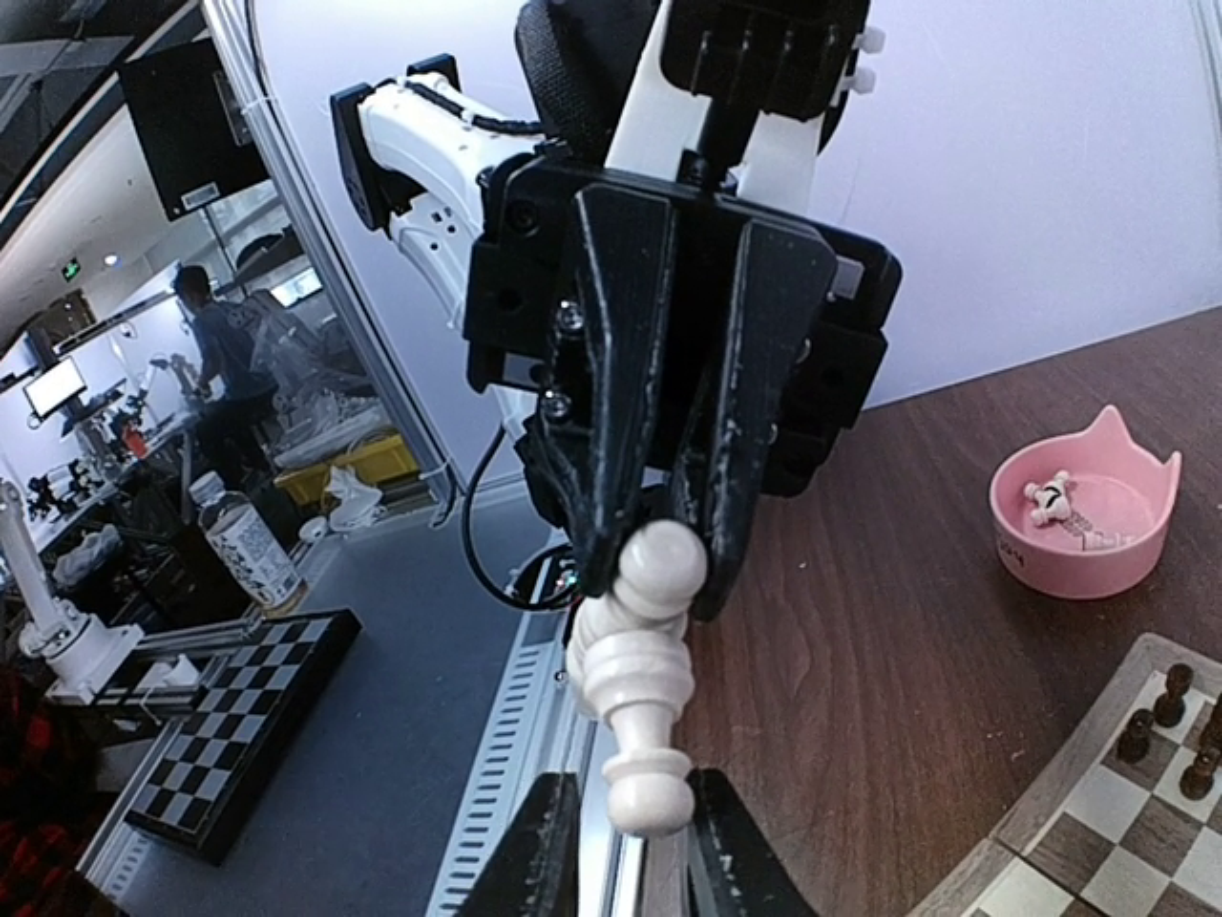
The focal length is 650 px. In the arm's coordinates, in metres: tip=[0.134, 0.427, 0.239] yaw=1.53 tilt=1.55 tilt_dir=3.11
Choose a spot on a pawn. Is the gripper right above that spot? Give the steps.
Pawn: pixel (1135, 740)
Where the gripper would land: (631, 799)
Offset right in the image ≈ 0.170 m
Offset up in the image ≈ 0.070 m
Image right, in the arm's axes = (cos(yaw), sin(yaw)) = (cos(1.53), sin(1.53)) = (0.041, 0.999)
Image up, in the arm's axes = (-sin(yaw), cos(yaw)) = (-0.999, 0.041)
Move = offset right × image right + offset up × image up = 0.170 × (0.041, 0.999) + 0.070 × (-0.999, 0.041) = (-0.063, 0.173) m
Goal = tip + move = (0.134, 0.427) + (-0.063, 0.173) = (0.071, 0.600) m
Length of the move = √((-0.063)² + 0.173²) = 0.184 m
Lined up (within 0.02 m)? 0.184 ≥ 0.02, so no
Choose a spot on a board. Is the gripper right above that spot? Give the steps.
Board: pixel (1104, 839)
Where the gripper would land: (631, 799)
Offset right in the image ≈ 0.140 m
Offset up in the image ≈ 0.039 m (measured in the arm's xy plane; from this camera angle, the point appears below the landing spot)
Image right, in the arm's axes = (cos(yaw), sin(yaw)) = (cos(1.53), sin(1.53)) = (0.041, 0.999)
Image up, in the arm's axes = (-sin(yaw), cos(yaw)) = (-0.999, 0.041)
Move = offset right × image right + offset up × image up = 0.140 × (0.041, 0.999) + 0.039 × (-0.999, 0.041) = (-0.033, 0.141) m
Goal = tip + move = (0.134, 0.427) + (-0.033, 0.141) = (0.101, 0.568) m
Length of the move = √((-0.033)² + 0.141²) = 0.145 m
Lined up (within 0.02 m)? 0.145 ≥ 0.02, so no
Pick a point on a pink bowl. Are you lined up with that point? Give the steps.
Pink bowl: pixel (1121, 491)
Where the gripper would land: (631, 799)
Offset right in the image ≈ 0.292 m
Offset up in the image ≈ 0.252 m
Image right, in the arm's axes = (cos(yaw), sin(yaw)) = (cos(1.53), sin(1.53)) = (0.041, 0.999)
Image up, in the arm's axes = (-sin(yaw), cos(yaw)) = (-0.999, 0.041)
Move = offset right × image right + offset up × image up = 0.292 × (0.041, 0.999) + 0.252 × (-0.999, 0.041) = (-0.240, 0.302) m
Goal = tip + move = (0.134, 0.427) + (-0.240, 0.302) = (-0.106, 0.729) m
Length of the move = √((-0.240)² + 0.302²) = 0.386 m
Lined up (within 0.02 m)? 0.386 ≥ 0.02, so no
